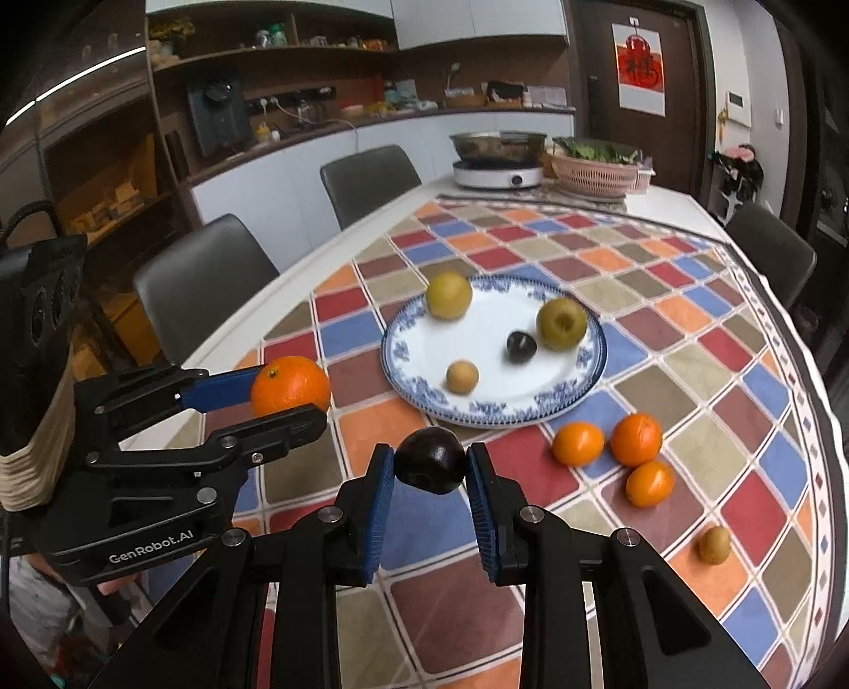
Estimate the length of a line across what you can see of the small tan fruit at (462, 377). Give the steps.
Real span ~ 2.8 cm
Opposite edges: (462, 360), (462, 395)
Span in pixels = 395 - 360 = 35 px
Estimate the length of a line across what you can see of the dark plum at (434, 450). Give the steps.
Real span ~ 2.4 cm
Opposite edges: (420, 490), (443, 429)
Span in pixels = sqrt((443 - 420)**2 + (490 - 429)**2) = 65 px
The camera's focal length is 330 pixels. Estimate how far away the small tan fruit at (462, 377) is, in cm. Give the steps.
Distance from the camera = focal length * real span / span in pixels = 330 * 2.8 / 35 = 26.4 cm
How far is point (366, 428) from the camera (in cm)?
26.1
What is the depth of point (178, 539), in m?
0.062
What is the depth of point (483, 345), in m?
0.311
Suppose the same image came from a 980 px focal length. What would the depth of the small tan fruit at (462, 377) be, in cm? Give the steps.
Distance from the camera = focal length * real span / span in pixels = 980 * 2.8 / 35 = 78.4 cm
